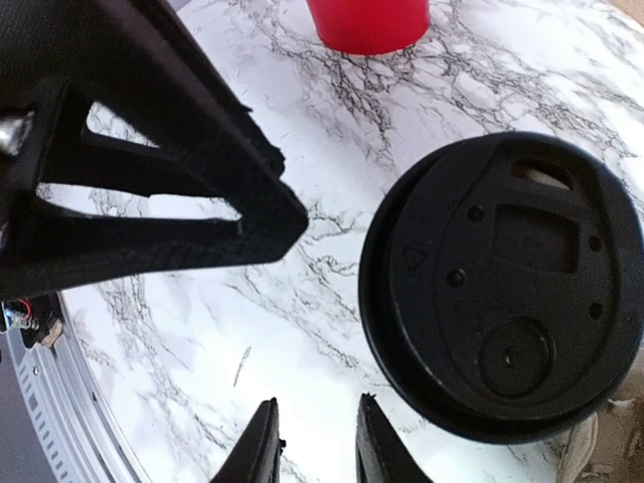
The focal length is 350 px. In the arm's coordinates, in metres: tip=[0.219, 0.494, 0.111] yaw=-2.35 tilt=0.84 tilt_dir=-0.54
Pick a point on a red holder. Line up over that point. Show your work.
Red holder: pixel (365, 27)
Where the gripper would land: (360, 388)
Error right in the image ≈ 0.024 m
Error up in the image ≈ 0.249 m
Image right, in the arm's axes = (cos(yaw), sin(yaw)) = (cos(-2.35), sin(-2.35)) = (-0.703, -0.711)
Image up, in the arm's axes = (-sin(yaw), cos(yaw)) = (0.711, -0.703)
Move = error right × image right + error up × image up = 0.024 × (-0.703, -0.711) + 0.249 × (0.711, -0.703) = (0.160, -0.192) m
Goal = tip + move = (0.219, 0.494) + (0.160, -0.192) = (0.379, 0.302) m
Distance to move = √(0.160² + (-0.192)²) = 0.250 m
Already lined up (within 0.02 m)? 0.250 ≥ 0.02, so no
